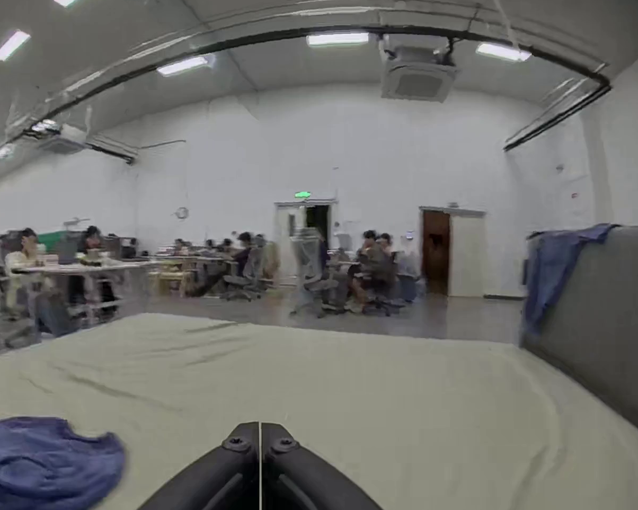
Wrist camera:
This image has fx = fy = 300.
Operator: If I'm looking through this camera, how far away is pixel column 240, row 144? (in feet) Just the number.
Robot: 25.2
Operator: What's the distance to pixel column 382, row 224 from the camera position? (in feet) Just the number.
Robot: 23.6
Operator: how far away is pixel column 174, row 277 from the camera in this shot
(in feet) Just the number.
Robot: 16.8
